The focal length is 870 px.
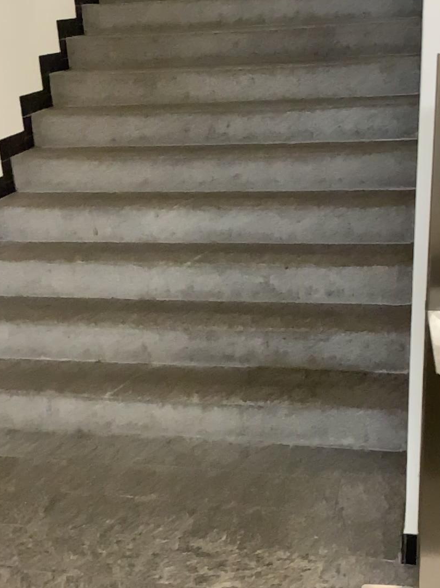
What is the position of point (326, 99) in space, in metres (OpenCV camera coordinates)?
(0.52, -0.94, 4.27)

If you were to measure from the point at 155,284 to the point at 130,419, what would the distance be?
655mm

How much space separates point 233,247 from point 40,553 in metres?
1.63

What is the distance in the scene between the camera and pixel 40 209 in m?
4.00

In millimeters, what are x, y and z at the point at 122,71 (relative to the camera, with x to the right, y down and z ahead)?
(-540, -1228, 4872)

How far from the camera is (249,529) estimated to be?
100 inches

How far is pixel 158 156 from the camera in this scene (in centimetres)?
421

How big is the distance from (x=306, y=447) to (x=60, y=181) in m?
1.91

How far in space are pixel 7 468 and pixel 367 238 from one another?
1.67 m

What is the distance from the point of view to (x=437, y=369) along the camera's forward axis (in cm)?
195

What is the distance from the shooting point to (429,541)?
7.35 ft

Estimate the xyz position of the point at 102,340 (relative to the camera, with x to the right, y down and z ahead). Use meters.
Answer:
(-0.46, 0.18, 3.38)

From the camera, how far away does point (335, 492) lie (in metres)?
2.72

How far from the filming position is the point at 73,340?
340cm

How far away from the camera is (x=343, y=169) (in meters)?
3.90

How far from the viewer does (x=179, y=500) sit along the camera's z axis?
271 centimetres
